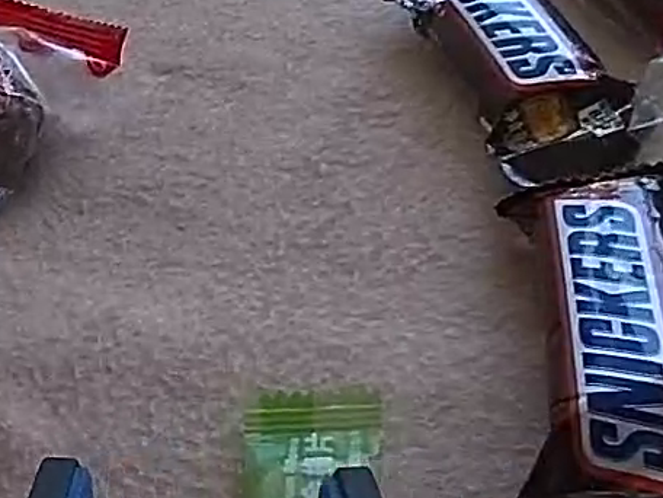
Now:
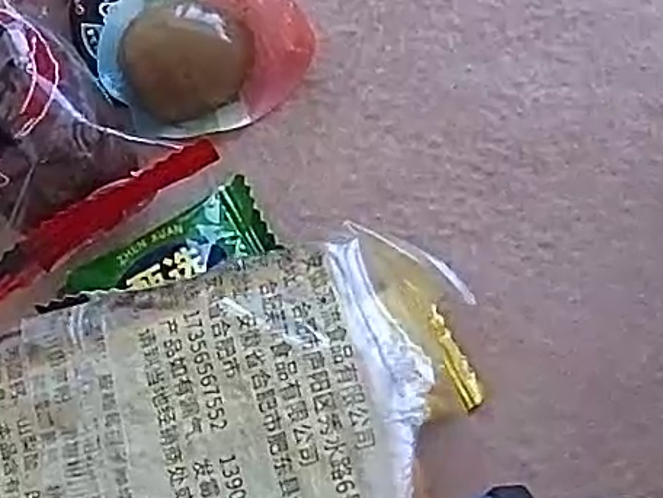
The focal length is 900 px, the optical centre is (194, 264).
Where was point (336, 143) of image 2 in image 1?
out of view
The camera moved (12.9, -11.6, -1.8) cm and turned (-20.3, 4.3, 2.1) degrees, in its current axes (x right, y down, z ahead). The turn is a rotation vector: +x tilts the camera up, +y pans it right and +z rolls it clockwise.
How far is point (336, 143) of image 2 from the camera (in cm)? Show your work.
Same point in image 1: out of view, so can't triangulate
Depth by eye ≈ 17.4 cm
